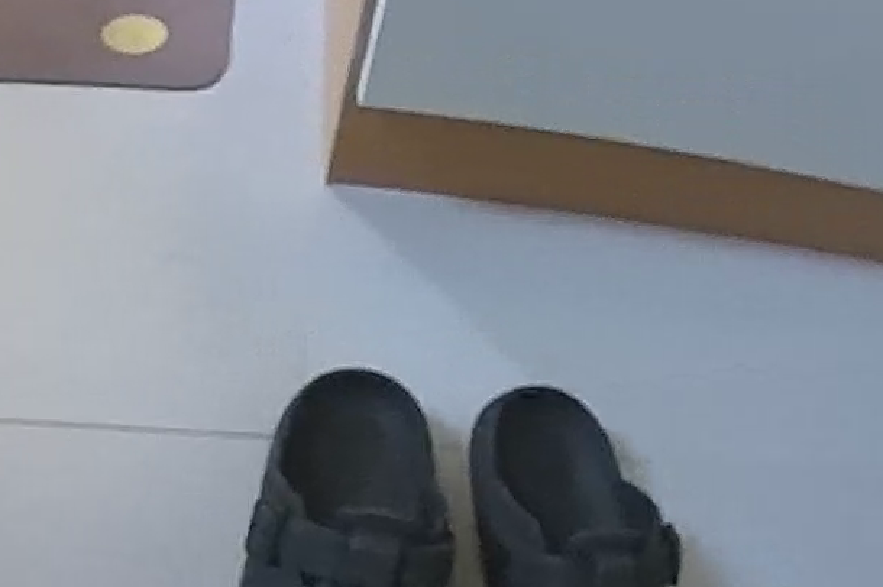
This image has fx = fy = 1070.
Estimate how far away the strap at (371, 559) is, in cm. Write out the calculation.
Real span ≈ 10.5 cm
Endpoints: (246, 535), (449, 575)
Apparent span = √((449 − 246)² + (575 − 535)²) = 207 px
Distance from the camera = focal length × real span / apparent span = 1070 × 10.5 / 207 = 54.3 cm
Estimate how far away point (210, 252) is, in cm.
72.0
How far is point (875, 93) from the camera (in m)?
0.694
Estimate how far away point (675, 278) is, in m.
0.800
